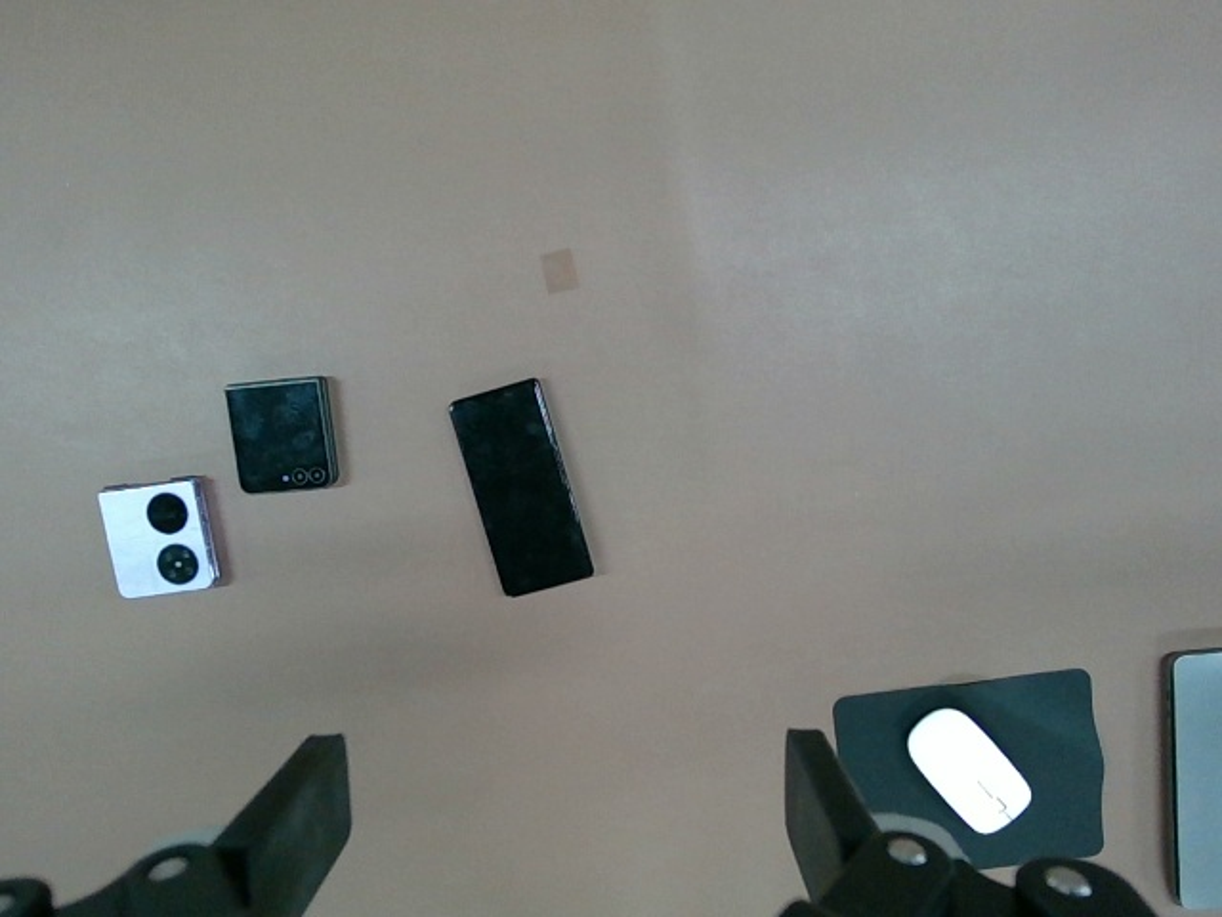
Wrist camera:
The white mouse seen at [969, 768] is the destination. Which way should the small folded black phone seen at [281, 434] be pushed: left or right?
Right
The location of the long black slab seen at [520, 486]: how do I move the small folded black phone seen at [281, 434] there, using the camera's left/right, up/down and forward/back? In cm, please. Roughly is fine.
Right by 18 cm / down by 4 cm / forward by 1 cm
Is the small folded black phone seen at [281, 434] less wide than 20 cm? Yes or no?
Yes
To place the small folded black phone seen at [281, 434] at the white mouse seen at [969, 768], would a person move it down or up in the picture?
Down
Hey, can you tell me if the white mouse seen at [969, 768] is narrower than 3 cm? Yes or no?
No
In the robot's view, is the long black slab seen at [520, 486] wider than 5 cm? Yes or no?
Yes
